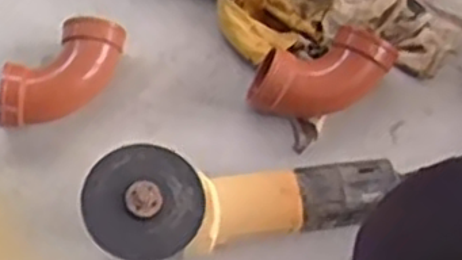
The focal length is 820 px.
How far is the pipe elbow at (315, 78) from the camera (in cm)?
79.1
